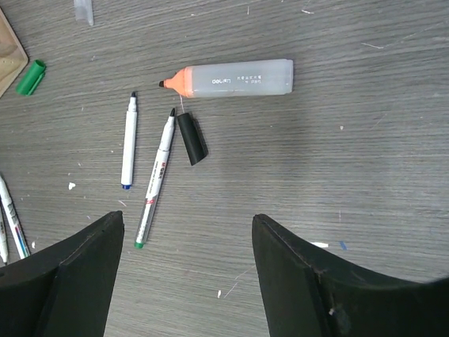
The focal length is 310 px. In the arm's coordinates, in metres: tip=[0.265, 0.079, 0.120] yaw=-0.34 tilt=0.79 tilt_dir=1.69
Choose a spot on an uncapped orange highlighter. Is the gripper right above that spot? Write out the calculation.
Uncapped orange highlighter: pixel (235, 78)
Spot straight below the gripper: (244, 180)
Error right in the image ≈ -0.004 m
Error up in the image ≈ 0.076 m
Image right, in the arm's axes = (cos(yaw), sin(yaw)) = (cos(-0.34), sin(-0.34)) = (0.943, -0.333)
Image up, in the arm's axes = (-sin(yaw), cos(yaw)) = (0.333, 0.943)
Move = error right × image right + error up × image up = -0.004 × (0.943, -0.333) + 0.076 × (0.333, 0.943) = (0.022, 0.073) m
New position = tip + move = (0.265, 0.079) + (0.022, 0.073) = (0.287, 0.152) m
Distance to move = √(0.022² + 0.073²) = 0.076 m
Lined up (within 0.02 m)? 0.076 ≥ 0.02, so no
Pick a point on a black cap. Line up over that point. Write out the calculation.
Black cap: pixel (193, 139)
Spot straight below the gripper: (244, 180)
Error right in the image ≈ -0.039 m
Error up in the image ≈ 0.032 m
Image right, in the arm's axes = (cos(yaw), sin(yaw)) = (cos(-0.34), sin(-0.34)) = (0.943, -0.333)
Image up, in the arm's axes = (-sin(yaw), cos(yaw)) = (0.333, 0.943)
Move = error right × image right + error up × image up = -0.039 × (0.943, -0.333) + 0.032 × (0.333, 0.943) = (-0.026, 0.043) m
New position = tip + move = (0.265, 0.079) + (-0.026, 0.043) = (0.239, 0.122) m
Distance to move = √((-0.026)² + 0.043²) = 0.050 m
Already lined up (within 0.02 m)? 0.050 ≥ 0.02, so no
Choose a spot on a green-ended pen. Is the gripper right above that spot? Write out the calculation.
Green-ended pen: pixel (154, 181)
Spot straight below the gripper: (244, 180)
Error right in the image ≈ -0.077 m
Error up in the image ≈ -0.006 m
Image right, in the arm's axes = (cos(yaw), sin(yaw)) = (cos(-0.34), sin(-0.34)) = (0.943, -0.333)
Image up, in the arm's axes = (-sin(yaw), cos(yaw)) = (0.333, 0.943)
Move = error right × image right + error up × image up = -0.077 × (0.943, -0.333) + (-0.006) × (0.333, 0.943) = (-0.075, 0.020) m
New position = tip + move = (0.265, 0.079) + (-0.075, 0.020) = (0.190, 0.099) m
Distance to move = √((-0.075)² + 0.020²) = 0.078 m
Lined up (within 0.02 m)? 0.078 ≥ 0.02, so no
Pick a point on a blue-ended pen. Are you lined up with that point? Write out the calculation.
Blue-ended pen: pixel (128, 142)
Spot straight below the gripper: (244, 180)
Error right in the image ≈ -0.103 m
Error up in the image ≈ 0.028 m
Image right, in the arm's axes = (cos(yaw), sin(yaw)) = (cos(-0.34), sin(-0.34)) = (0.943, -0.333)
Image up, in the arm's axes = (-sin(yaw), cos(yaw)) = (0.333, 0.943)
Move = error right × image right + error up × image up = -0.103 × (0.943, -0.333) + 0.028 × (0.333, 0.943) = (-0.088, 0.061) m
New position = tip + move = (0.265, 0.079) + (-0.088, 0.061) = (0.177, 0.140) m
Distance to move = √((-0.088)² + 0.061²) = 0.107 m
Lined up (within 0.02 m)? 0.107 ≥ 0.02, so no
